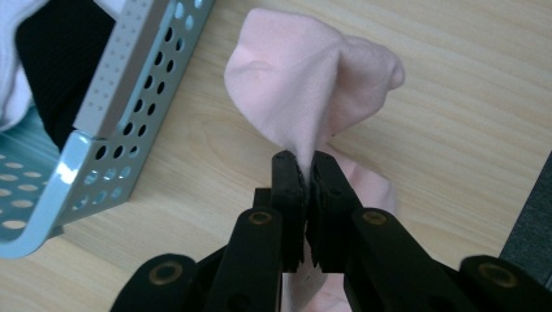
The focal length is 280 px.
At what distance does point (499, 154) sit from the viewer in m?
0.181

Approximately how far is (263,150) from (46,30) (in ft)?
0.527

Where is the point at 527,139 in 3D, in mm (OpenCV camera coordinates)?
(161, -11, 179)

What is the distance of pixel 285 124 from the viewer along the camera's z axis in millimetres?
112

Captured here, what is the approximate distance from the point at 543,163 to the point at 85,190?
0.899 ft

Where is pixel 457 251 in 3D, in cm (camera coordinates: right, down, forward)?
(12.0, 6.2, 18.4)

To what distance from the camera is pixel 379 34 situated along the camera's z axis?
18.7cm

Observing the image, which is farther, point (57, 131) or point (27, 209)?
point (57, 131)

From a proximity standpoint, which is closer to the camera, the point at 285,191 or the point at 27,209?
the point at 285,191

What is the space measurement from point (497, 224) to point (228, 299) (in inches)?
8.01

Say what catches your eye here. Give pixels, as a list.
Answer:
- pink sock [306,98]

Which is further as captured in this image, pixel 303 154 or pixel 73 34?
pixel 73 34

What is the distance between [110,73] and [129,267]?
0.150 m

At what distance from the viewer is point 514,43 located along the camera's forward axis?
0.586 ft

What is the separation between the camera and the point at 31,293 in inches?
8.45

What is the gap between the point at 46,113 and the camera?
7.28 inches

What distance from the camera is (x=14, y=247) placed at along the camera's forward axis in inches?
4.88

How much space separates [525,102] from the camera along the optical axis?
179 mm
